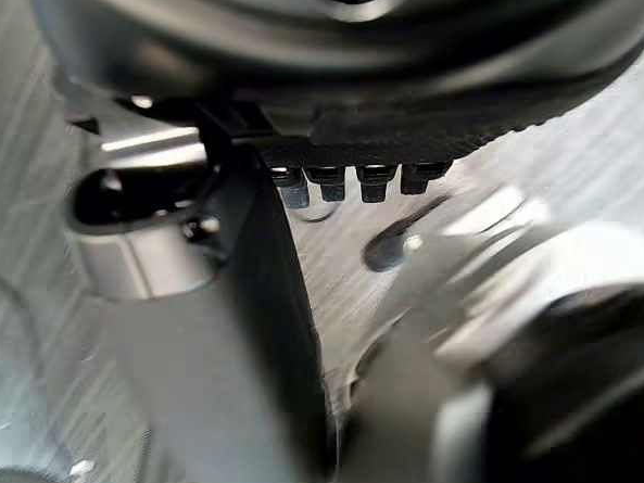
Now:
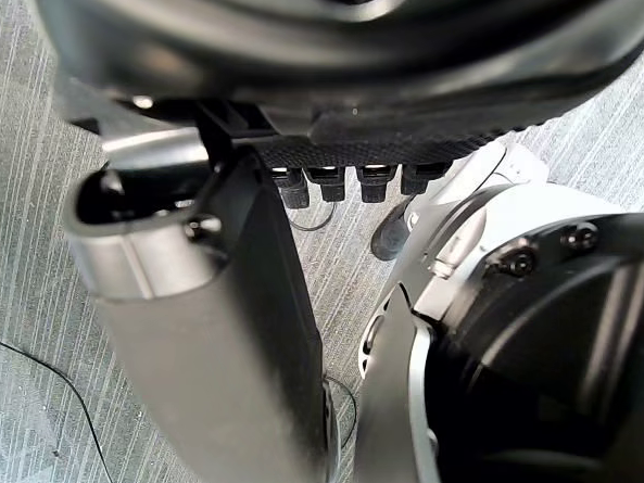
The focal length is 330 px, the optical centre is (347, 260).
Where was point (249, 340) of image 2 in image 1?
on the gripper
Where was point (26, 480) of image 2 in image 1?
out of view
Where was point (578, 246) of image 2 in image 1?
moved
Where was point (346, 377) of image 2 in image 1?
hidden
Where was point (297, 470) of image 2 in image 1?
on the gripper
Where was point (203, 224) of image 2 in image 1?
on the gripper
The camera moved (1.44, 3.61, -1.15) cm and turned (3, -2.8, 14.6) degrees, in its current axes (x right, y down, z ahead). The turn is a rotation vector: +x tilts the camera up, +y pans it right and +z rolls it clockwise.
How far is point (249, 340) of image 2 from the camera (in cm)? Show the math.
Match in image 1: it moves with the camera, so can't triangulate
Estimated depth ≈ 4.7 cm
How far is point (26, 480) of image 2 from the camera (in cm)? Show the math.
Match in image 1: out of view, so can't triangulate
Estimated depth ≈ 92.3 cm
